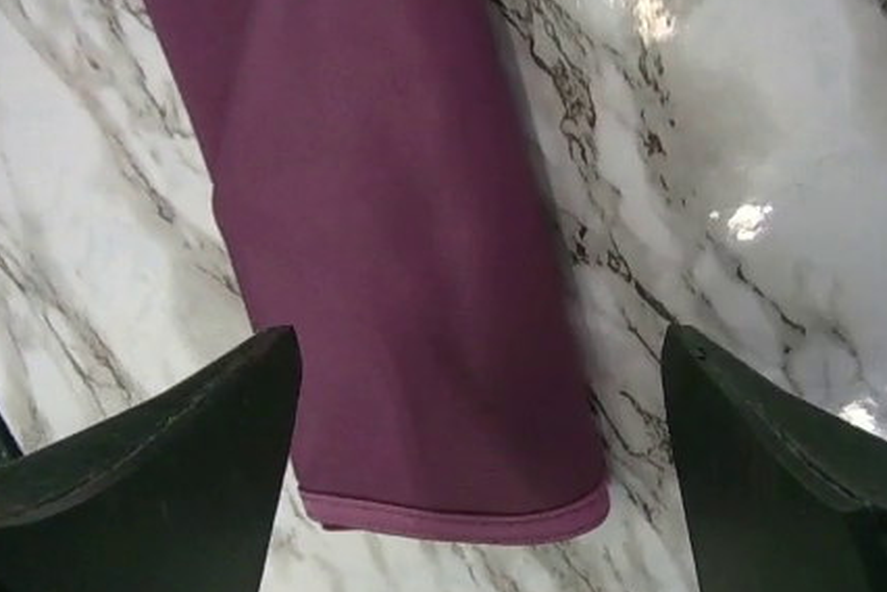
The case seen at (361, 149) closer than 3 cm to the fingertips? No.
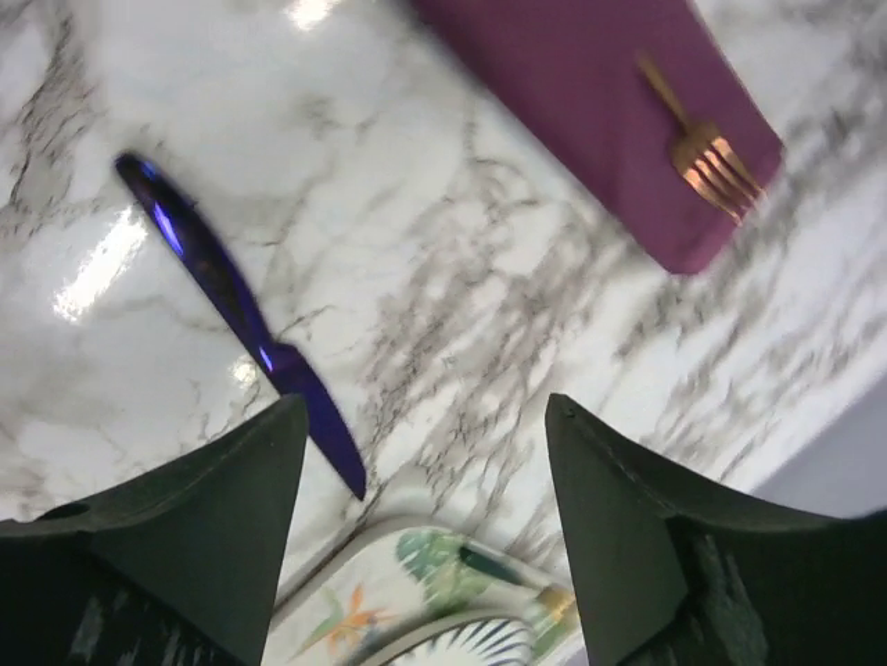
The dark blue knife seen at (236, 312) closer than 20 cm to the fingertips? Yes.
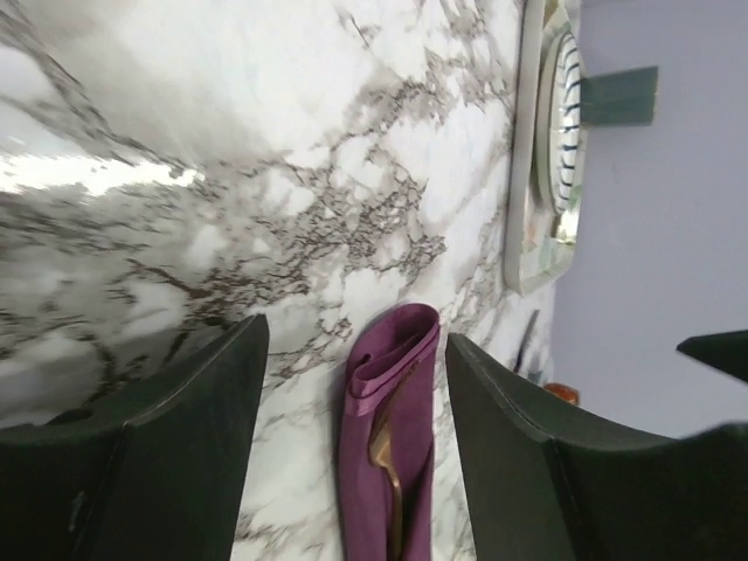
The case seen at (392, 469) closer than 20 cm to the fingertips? Yes.
